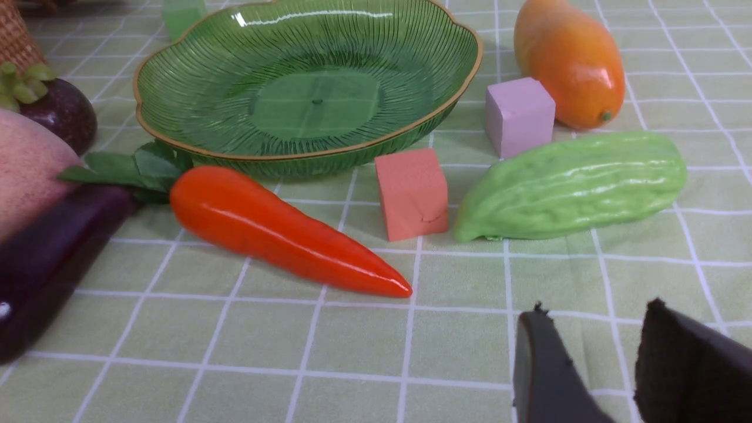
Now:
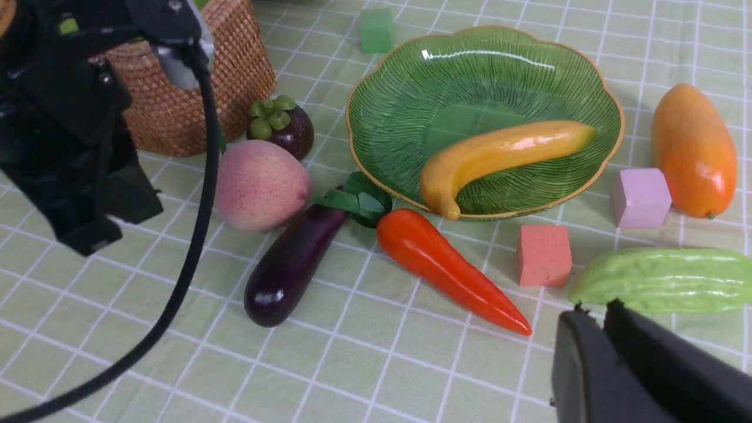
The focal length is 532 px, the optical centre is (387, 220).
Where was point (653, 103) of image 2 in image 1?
[512, 44]
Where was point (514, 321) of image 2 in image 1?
[384, 280]
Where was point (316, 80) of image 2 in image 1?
[113, 77]
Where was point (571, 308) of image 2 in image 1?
[460, 253]
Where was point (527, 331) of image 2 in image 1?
[406, 291]
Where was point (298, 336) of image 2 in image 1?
[50, 375]
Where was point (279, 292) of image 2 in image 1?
[3, 306]
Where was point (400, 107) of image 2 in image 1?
[218, 82]
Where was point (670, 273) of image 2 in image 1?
[574, 165]
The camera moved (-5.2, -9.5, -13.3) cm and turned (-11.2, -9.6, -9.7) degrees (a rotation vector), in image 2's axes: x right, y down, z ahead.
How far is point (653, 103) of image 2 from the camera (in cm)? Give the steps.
Match in image 1: (512, 44)
Lens distortion: small
With the camera's turn undone = (512, 44) rotated by (11.2, 9.6, 9.7) degrees = (670, -60)
Disparity in y = -60 − 103 = -163 px
Pixels from centre = -60 − 220 = -280 px
Depth = (focal length × move down − pixels from centre × move ahead) / disparity = (532 × (-9.5) − (-280) × (-13.3)) / (-163) = (-5054 − 3724) / (-163) = -8778 / (-163) = 53.9 cm
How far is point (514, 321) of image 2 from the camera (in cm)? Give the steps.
Match in image 1: (384, 280)
Lens distortion: small
With the camera's turn undone = (384, 280) rotated by (11.2, 9.6, 9.7) degrees = (472, 182)
Disparity in y = 182 − 321 = -139 px
Pixels from centre = 182 − 220 = -38 px
Depth = (focal length × move down − pixels from centre × move ahead) / disparity = (532 × (-9.5) − (-38) × (-13.3)) / (-139) = (-5054 − 505.4) / (-139) = -5559.4 / (-139) = 40.0 cm
